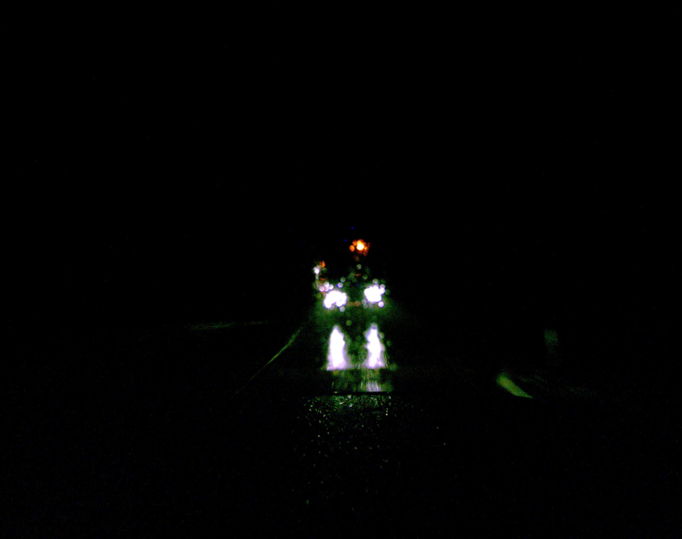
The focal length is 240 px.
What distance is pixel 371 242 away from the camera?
3931cm

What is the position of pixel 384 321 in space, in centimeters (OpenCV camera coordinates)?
(149, 174, 850)

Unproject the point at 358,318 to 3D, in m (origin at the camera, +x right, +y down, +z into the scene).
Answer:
(0.63, 1.80, 9.35)

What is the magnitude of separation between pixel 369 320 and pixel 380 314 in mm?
1295

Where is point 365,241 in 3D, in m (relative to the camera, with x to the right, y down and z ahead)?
(3.91, -5.27, 40.82)

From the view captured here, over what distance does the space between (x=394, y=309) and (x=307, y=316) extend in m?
4.22

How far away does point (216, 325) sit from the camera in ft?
26.0

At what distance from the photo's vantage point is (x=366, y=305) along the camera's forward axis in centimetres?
960

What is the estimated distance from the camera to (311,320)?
8.74 m

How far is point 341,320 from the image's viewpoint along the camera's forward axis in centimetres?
910

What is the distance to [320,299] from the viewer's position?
16.5 metres

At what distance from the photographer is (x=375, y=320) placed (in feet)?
28.7

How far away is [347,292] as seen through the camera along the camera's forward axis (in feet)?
32.2

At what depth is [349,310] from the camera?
8.91 m
